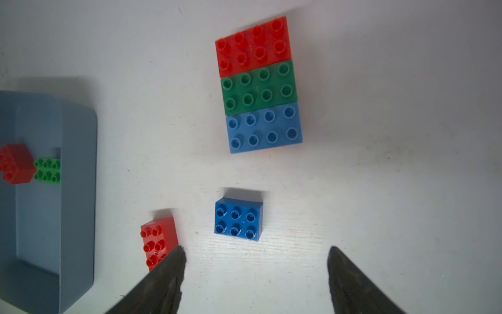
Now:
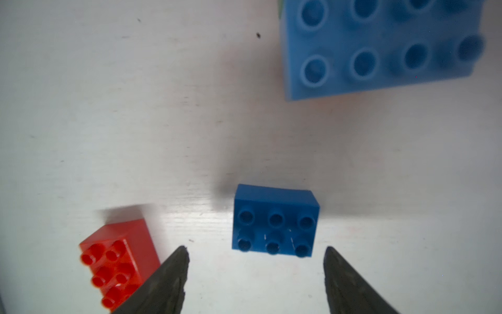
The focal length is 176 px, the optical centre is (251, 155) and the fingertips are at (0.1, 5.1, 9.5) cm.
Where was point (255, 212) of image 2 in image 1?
[224, 210]
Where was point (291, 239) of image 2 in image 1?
[244, 228]
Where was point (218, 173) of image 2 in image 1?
[212, 190]
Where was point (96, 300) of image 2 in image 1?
[144, 261]
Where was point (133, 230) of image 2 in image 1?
[166, 222]
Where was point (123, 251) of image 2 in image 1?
[160, 231]
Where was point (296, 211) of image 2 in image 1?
[244, 210]
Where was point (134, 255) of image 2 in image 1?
[165, 236]
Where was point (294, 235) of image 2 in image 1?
[245, 225]
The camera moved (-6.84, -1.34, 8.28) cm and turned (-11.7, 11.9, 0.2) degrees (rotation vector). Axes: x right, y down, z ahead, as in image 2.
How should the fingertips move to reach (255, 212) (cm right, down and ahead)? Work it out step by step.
Same point in image 1: (224, 210)
Lens distortion: small
With the camera's turn undone = (224, 210) rotated by (11.7, -11.9, -0.2) degrees = (187, 174)
Parallax in x = 187 - 255 = -68 px
Pixels from centre = 187 - 251 = -64 px
Depth = (focal length × move right - pixels from centre × move ahead) / parallax = (176 × (-6.84) - (-64) × 8.28) / (-68) = (-1203.84 - (-529.92)) / (-68) = -673.92 / (-68) = 9.9 cm
Right of the camera ≈ 0.2 cm
Down from the camera ≈ 3.0 cm
From the fingertips = (right, down, depth) - fingertips = (0.2, 3.0, 9.9) - (0.1, 5.1, 9.5) = (0.1, -2.1, 0.4) cm
Between the fingers? maybe
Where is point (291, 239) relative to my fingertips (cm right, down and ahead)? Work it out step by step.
Same point in image 1: (244, 228)
Lens distortion: small
With the camera's turn undone = (244, 228) rotated by (11.7, -11.9, -0.2) degrees = (208, 190)
Parallax in x = 208 - 291 = -83 px
Pixels from centre = 208 - 251 = -43 px
Depth = (focal length × move right - pixels from centre × move ahead) / parallax = (176 × (-6.84) - (-43) × 8.28) / (-83) = (-1203.84 - (-356.04)) / (-83) = -847.8 / (-83) = 10.2 cm
Right of the camera ≈ 2.3 cm
Down from the camera ≈ 4.5 cm
From the fingertips = (right, down, depth) - fingertips = (2.3, 4.5, 10.2) - (0.1, 5.1, 9.5) = (2.2, -0.6, 0.7) cm
Between the fingers? maybe
